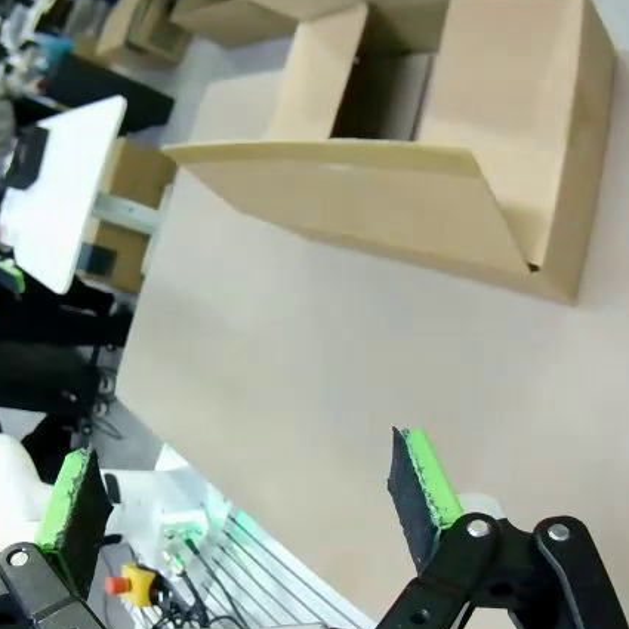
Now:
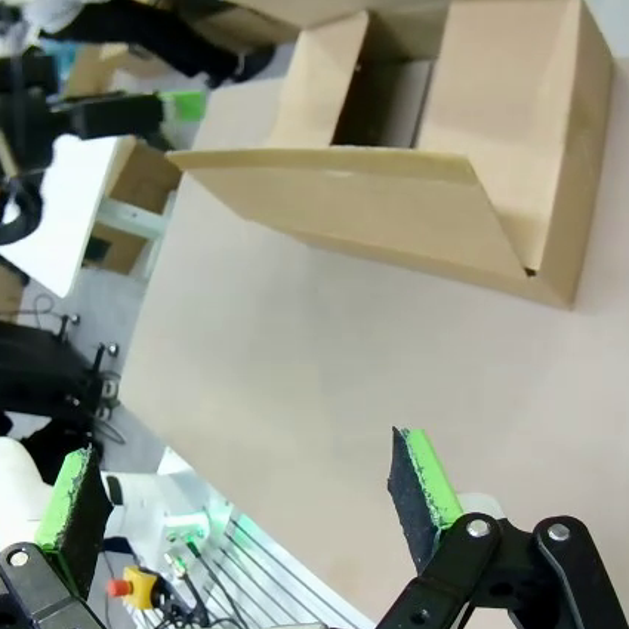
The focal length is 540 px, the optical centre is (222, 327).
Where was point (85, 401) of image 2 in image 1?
[82, 397]
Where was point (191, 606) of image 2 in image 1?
[190, 603]
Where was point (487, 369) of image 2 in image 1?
[489, 365]
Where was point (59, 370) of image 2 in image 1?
[55, 366]
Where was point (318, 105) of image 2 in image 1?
[317, 99]
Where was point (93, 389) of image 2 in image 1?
[91, 385]
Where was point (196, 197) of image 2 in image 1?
[192, 191]
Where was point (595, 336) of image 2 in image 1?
[598, 333]
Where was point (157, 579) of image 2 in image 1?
[155, 576]
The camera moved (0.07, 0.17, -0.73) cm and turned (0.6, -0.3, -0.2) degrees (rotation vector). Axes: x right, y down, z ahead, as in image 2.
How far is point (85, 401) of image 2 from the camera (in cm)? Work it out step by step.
Same point in image 1: (82, 397)
Lens distortion: small
Corrected for the turn = (82, 397) rotated by (-0.6, 0.3, 0.2) degrees = (85, 402)
Disparity in y = 402 − 401 = 1 px, too small to triangulate
Depth by eye ≈ 300.7 cm
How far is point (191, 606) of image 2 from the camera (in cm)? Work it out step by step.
Same point in image 1: (190, 603)
Lens distortion: too large to triangulate
Depth by eye ≈ 89.4 cm
